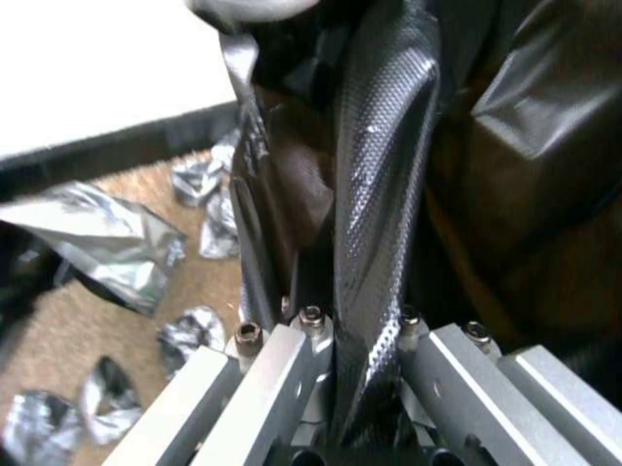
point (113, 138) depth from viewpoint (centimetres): 34.6
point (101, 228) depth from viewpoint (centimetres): 24.5
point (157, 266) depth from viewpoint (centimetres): 28.4
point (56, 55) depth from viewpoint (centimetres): 26.9
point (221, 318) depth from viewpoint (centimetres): 33.9
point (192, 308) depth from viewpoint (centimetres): 33.7
